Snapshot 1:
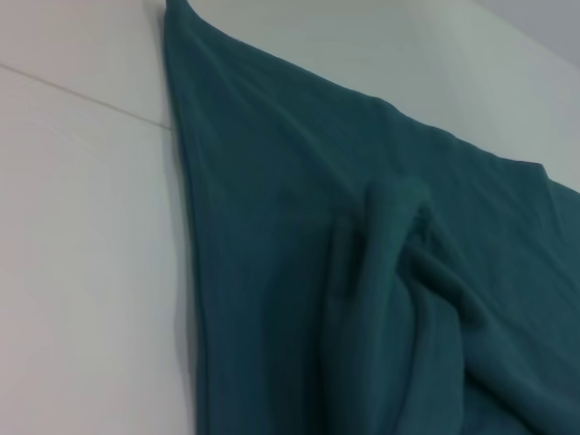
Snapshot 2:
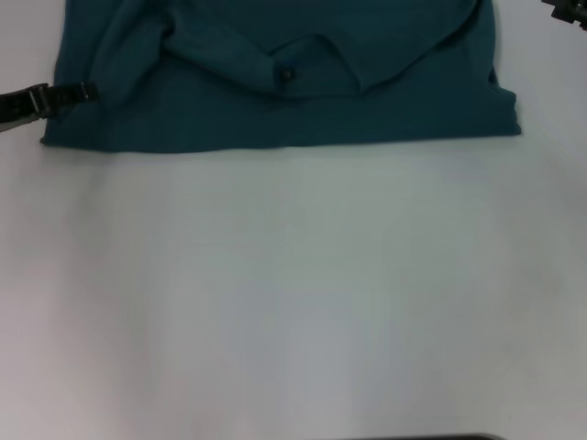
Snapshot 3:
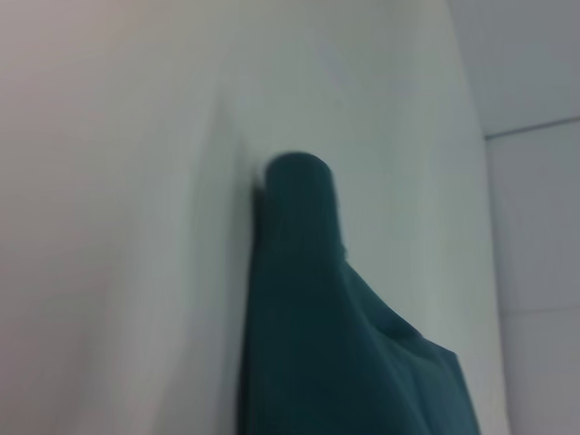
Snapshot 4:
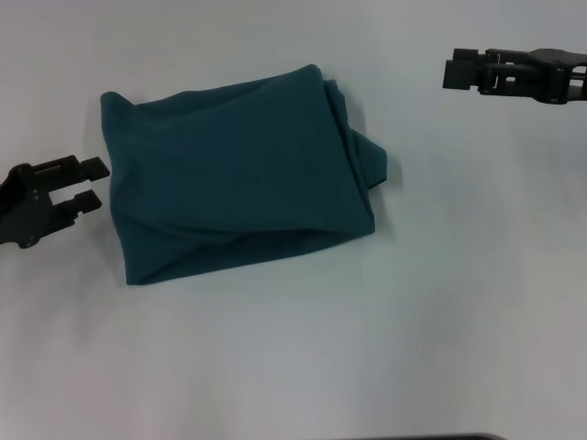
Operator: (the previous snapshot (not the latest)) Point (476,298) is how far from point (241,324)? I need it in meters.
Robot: ~0.678 metres.
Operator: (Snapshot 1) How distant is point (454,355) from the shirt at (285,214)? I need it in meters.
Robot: ~0.112 metres.
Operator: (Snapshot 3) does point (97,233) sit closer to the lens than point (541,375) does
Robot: Yes.
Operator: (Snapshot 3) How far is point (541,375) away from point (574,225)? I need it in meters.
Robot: ~0.285 metres.
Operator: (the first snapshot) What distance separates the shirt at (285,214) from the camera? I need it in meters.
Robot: ~0.338 metres.
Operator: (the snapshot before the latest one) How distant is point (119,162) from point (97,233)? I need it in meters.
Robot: ~0.027 metres.
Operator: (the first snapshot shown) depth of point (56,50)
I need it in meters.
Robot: ~0.325 metres.
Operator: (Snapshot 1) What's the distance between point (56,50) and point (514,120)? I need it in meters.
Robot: ~0.515 metres.
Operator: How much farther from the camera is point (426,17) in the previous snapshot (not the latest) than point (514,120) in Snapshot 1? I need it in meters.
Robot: 0.164 metres.
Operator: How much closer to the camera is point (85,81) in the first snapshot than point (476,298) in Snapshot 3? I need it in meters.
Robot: 0.547 metres.
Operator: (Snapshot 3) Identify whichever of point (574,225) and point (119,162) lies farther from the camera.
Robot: Point (574,225).
